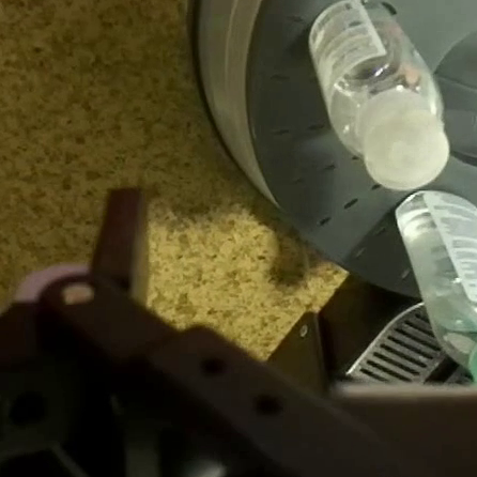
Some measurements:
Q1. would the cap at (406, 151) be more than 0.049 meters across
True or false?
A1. false

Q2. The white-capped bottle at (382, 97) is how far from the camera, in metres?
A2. 0.227 meters from the camera.

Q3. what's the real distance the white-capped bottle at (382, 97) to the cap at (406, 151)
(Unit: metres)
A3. About 0.018 meters.

